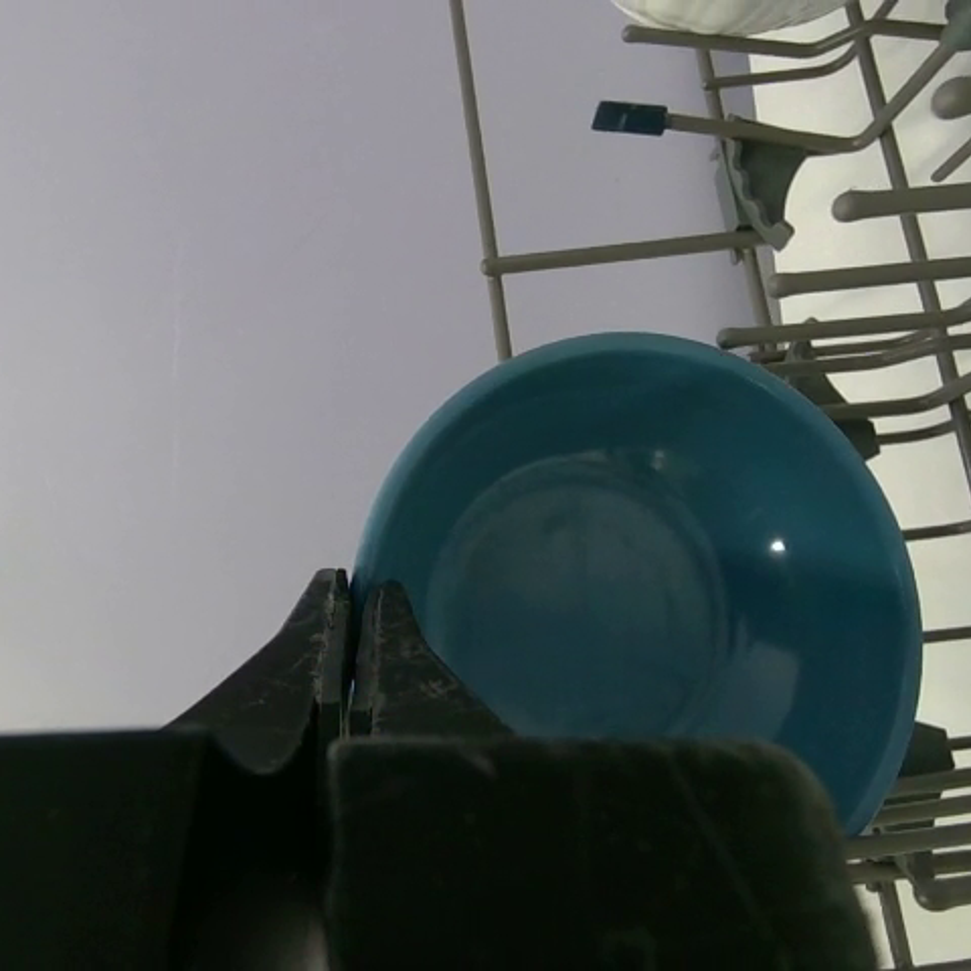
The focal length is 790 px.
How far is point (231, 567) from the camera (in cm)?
41.7
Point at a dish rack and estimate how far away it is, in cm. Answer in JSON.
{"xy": [969, 789], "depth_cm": 21.8}
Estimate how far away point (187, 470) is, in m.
0.42
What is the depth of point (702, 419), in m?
0.16
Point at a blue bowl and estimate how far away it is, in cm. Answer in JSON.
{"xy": [636, 541], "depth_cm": 17.9}
